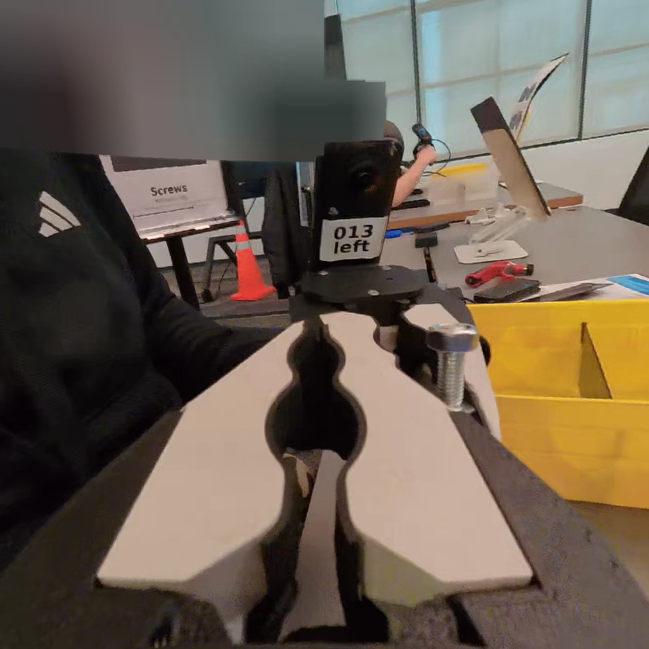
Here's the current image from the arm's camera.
<question>Quick one: depth of the bolt at (451, 367) in millimeters? Just the number.</question>
<answer>158</answer>
<question>Could you check which is nearer to the camera, the point at (639, 18) or the point at (220, 432)?</question>
<answer>point at (220, 432)</answer>
<question>The point at (434, 118) or the point at (249, 313): which one is nearer the camera?</question>
<answer>point at (249, 313)</answer>
<question>Range to the point at (386, 177) in millimeters? Just the number.</question>
<answer>256</answer>
<question>which is deeper the point at (546, 265) or the point at (161, 478)</question>
<answer>point at (546, 265)</answer>
